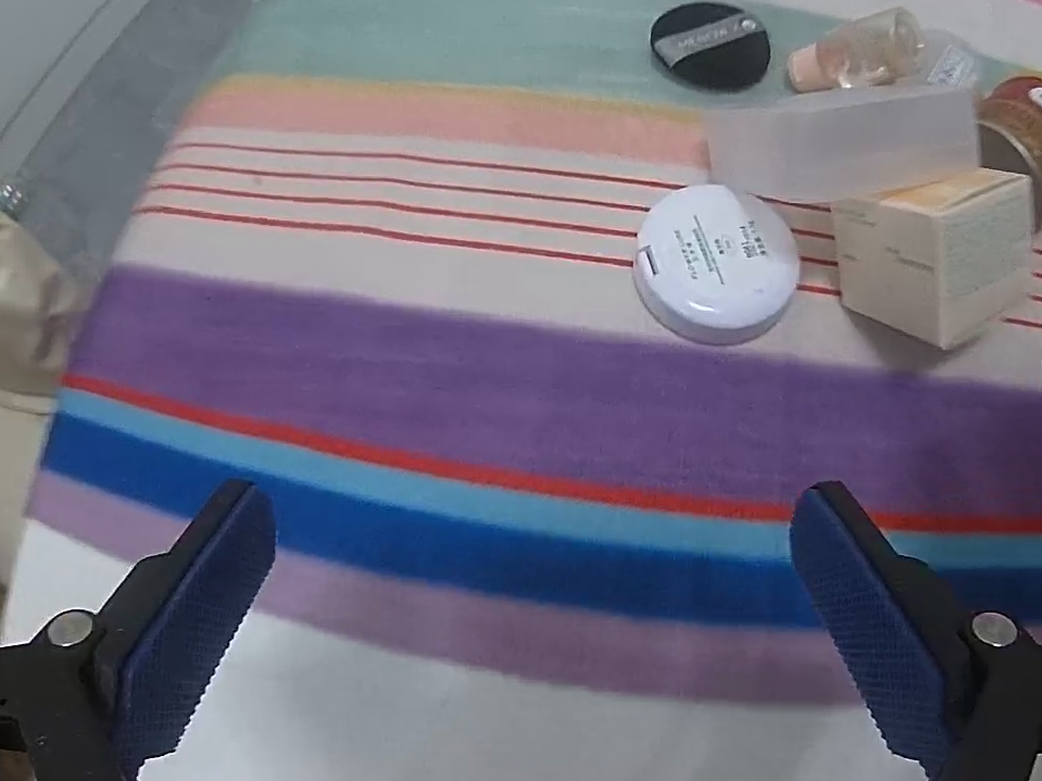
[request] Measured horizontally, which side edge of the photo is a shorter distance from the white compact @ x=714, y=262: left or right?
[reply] right
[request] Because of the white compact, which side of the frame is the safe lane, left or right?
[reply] left
